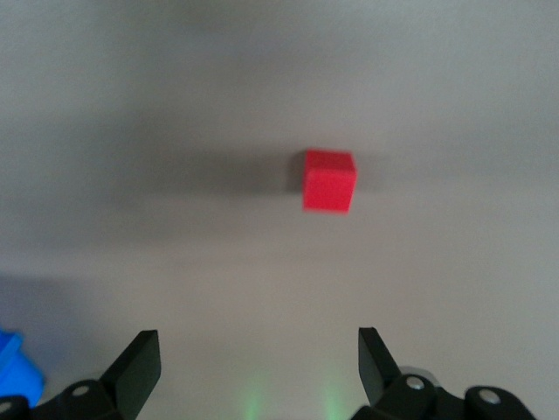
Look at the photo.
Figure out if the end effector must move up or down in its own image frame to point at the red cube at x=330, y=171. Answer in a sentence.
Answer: To line up on the red cube at x=330, y=171, the camera view shows the gripper should go up.
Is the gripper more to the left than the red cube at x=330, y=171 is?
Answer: yes
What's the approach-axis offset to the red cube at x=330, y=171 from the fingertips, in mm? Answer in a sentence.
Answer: For the fingertips to be even with the red cube at x=330, y=171, the arm must advance 80 millimeters.
